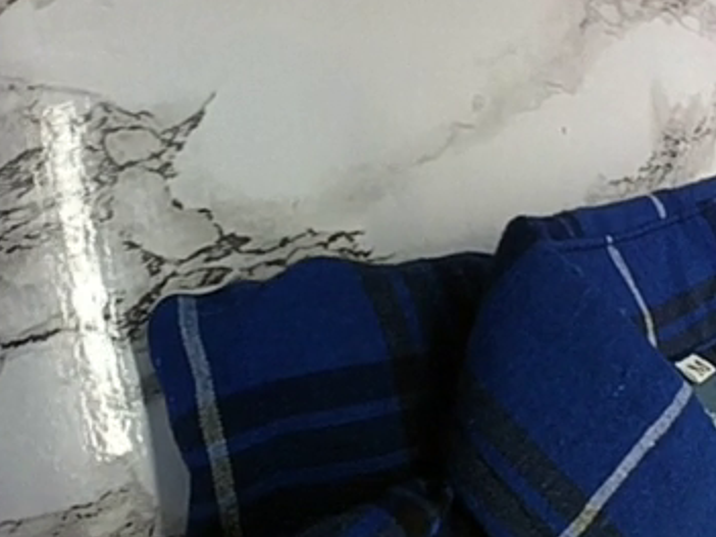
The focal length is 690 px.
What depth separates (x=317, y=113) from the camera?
0.168 m

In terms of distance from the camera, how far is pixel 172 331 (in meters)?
0.138

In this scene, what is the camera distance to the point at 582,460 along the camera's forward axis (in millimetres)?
119

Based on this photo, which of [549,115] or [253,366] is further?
[549,115]

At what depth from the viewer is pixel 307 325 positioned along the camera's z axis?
0.457ft

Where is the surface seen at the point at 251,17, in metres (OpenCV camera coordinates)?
(-0.026, -0.062, 0.162)

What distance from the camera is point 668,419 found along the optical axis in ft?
0.400

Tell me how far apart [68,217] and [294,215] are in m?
0.053

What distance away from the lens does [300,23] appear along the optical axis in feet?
0.551

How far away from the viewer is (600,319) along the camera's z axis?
0.416ft

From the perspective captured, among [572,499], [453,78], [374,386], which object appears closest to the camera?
[572,499]

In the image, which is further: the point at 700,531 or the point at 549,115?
the point at 549,115

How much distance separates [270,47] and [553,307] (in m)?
0.093

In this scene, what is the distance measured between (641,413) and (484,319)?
0.036 m

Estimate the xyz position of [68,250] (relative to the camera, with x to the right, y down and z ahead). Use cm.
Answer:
(-6.2, -0.4, 13.8)

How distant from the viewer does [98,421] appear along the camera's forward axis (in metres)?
0.138

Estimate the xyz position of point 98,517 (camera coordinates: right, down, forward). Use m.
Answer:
(-0.056, 0.053, 0.135)

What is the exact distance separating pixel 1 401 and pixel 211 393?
4.5 cm

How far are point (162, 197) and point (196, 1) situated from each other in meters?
0.050

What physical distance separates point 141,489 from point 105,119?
0.081 meters

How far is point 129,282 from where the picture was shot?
5.65 inches

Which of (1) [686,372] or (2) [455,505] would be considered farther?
(1) [686,372]

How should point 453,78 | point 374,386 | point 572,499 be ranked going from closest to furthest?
point 572,499 < point 374,386 < point 453,78
